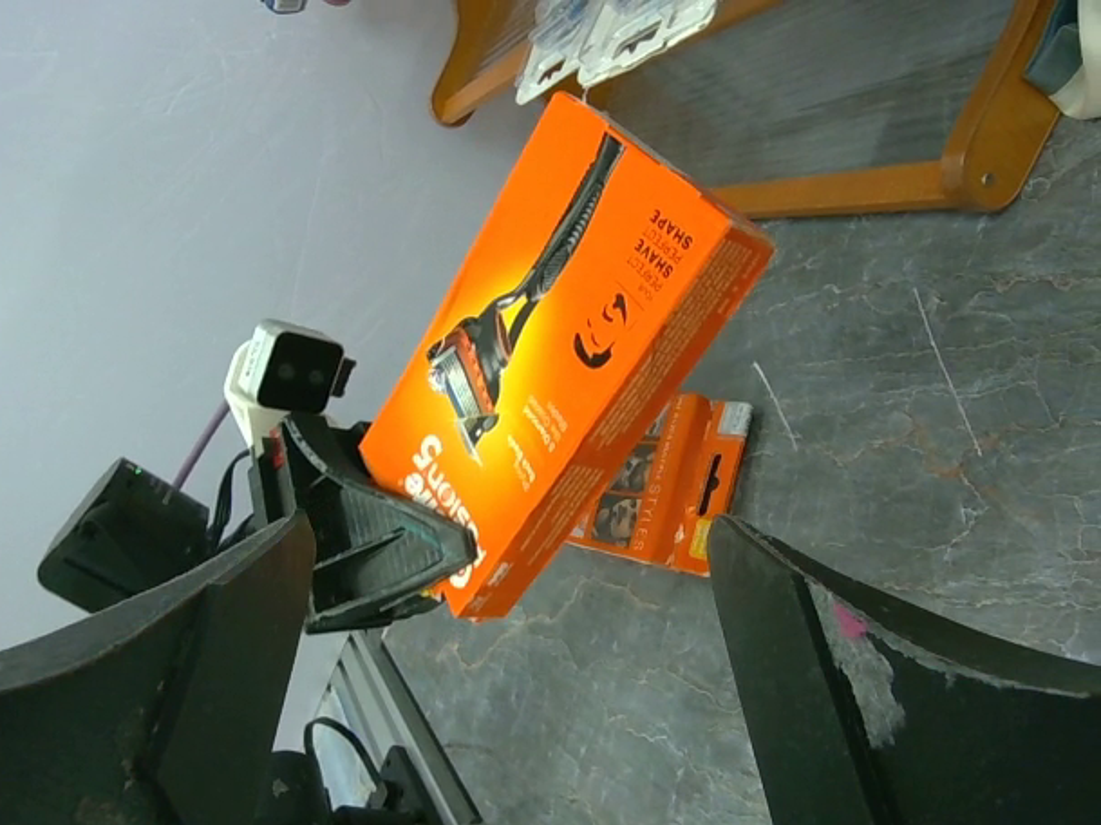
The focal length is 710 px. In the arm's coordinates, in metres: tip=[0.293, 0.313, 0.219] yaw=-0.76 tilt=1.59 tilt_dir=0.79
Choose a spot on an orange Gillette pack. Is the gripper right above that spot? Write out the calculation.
Orange Gillette pack: at (604, 272)
Where the gripper would land: (999, 730)
Error right in the picture ≈ 0.010 m, after correcting for the viewing angle (in raw pixels, the point is left of the landing spot)
Error up in the picture ≈ 0.107 m
Picture right, in the arm's axes = (cos(yaw), sin(yaw)) = (cos(-0.76), sin(-0.76)) = (0.725, -0.689)
Picture up, in the arm's axes = (-sin(yaw), cos(yaw)) = (0.689, 0.725)
Move = error right · picture right + error up · picture up = 0.010 · (0.725, -0.689) + 0.107 · (0.689, 0.725) = (0.081, 0.071) m
New position = tip + move = (0.293, 0.313) + (0.081, 0.071) = (0.374, 0.384) m
Length of the move = √(0.081² + 0.071²) = 0.108 m
Lined up (within 0.02 m)? 0.108 ≥ 0.02, so no
